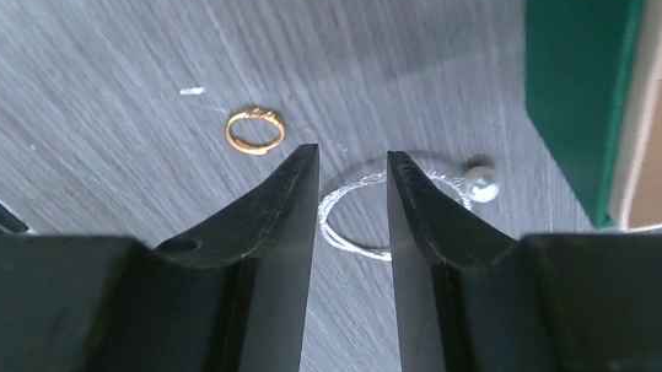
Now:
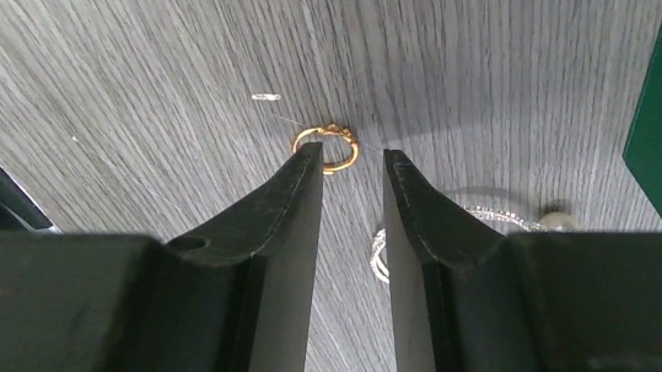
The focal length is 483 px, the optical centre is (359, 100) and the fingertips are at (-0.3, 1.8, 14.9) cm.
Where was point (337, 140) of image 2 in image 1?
[264, 122]
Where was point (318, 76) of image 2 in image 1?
[234, 68]
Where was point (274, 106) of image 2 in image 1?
[201, 98]
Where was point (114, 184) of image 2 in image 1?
[77, 185]
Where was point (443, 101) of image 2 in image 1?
[350, 77]
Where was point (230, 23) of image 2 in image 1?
[147, 30]
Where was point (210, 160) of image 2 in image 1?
[157, 153]
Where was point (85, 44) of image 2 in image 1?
[25, 63]
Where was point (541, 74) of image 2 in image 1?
[431, 43]
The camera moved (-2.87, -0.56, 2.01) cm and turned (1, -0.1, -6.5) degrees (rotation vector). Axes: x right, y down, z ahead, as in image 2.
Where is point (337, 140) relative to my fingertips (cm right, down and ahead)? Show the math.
In image 1: (264, 122)
Lens distortion: small
Corrected for the turn = (264, 122) rotated by (-1, 0.1, 6.5) degrees = (262, 120)
Parallax in x = 262 - 337 = -75 px
Pixels from centre = 262 - 359 = -97 px
Depth = (focal length * move right - pixels from centre * move ahead) / parallax = (483 * (-2.87) - (-97) * 2.01) / (-75) = (-1386.21 - (-194.97)) / (-75) = -1191.24 / (-75) = 15.9 cm
Right of the camera = (x - centre x) * depth / focal length = (337 - 359) * 15.9 / 483 = -0.7 cm
Down from the camera = (y - centre y) * depth / focal length = (140 - 100) * 15.9 / 483 = 1.3 cm
Offset = (right, down, depth) - fingertips = (-0.7, 1.3, 15.9) - (-0.3, 1.8, 14.9) = (-0.4, -0.5, 1.0) cm
Between the fingers? maybe
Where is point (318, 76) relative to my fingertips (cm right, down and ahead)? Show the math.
In image 1: (234, 68)
Lens distortion: small
Corrected for the turn = (234, 68) rotated by (-1, 0.1, 6.5) degrees = (239, 63)
Parallax in x = 239 - 318 = -79 px
Pixels from centre = 239 - 359 = -120 px
Depth = (focal length * move right - pixels from centre * move ahead) / parallax = (483 * (-2.87) - (-120) * 2.01) / (-79) = (-1386.21 - (-241.2)) / (-79) = -1145.01 / (-79) = 14.5 cm
Right of the camera = (x - centre x) * depth / focal length = (318 - 359) * 14.5 / 483 = -1.2 cm
Down from the camera = (y - centre y) * depth / focal length = (76 - 100) * 14.5 / 483 = -0.7 cm
Offset = (right, down, depth) - fingertips = (-1.2, -0.7, 14.5) - (-0.3, 1.8, 14.9) = (-0.9, -2.5, -0.4) cm
Between the fingers? no
